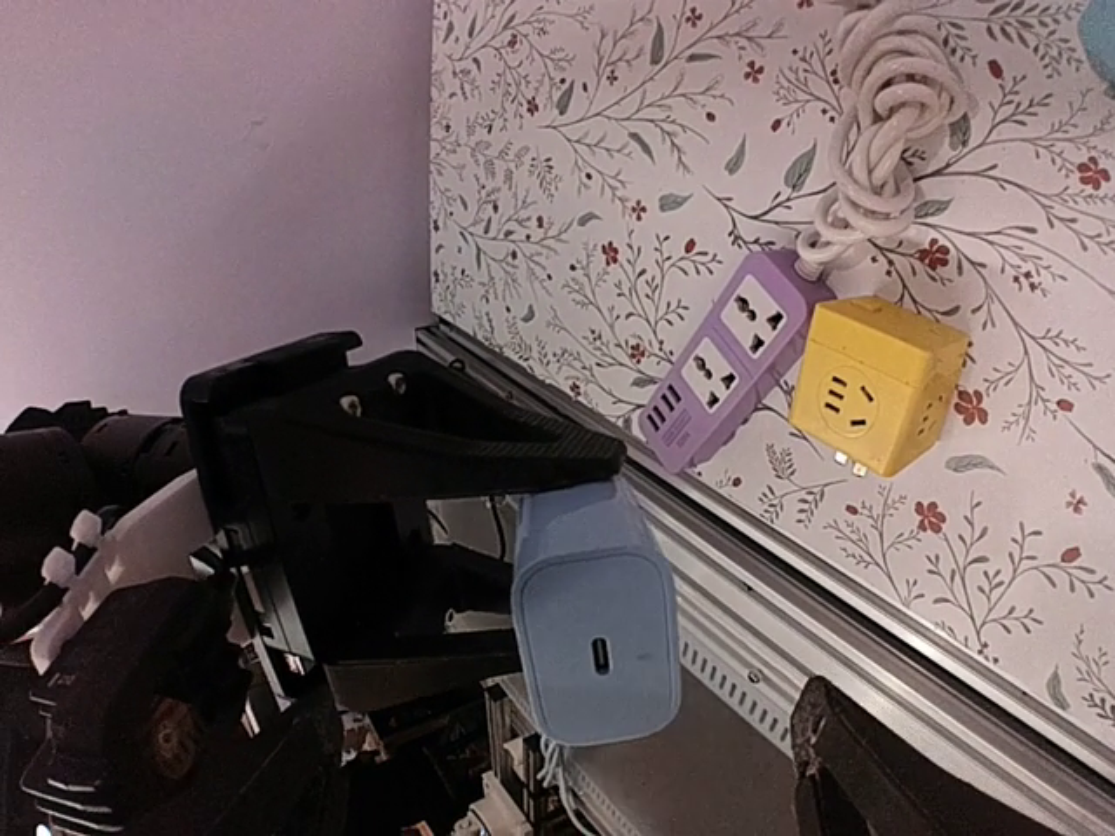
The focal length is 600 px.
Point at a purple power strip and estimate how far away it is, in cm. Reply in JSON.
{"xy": [750, 340], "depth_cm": 30.8}
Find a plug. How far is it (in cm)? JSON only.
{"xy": [880, 364], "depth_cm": 21.8}
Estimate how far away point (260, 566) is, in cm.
13.0
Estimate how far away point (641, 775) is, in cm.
56.1
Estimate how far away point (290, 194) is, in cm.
62.7
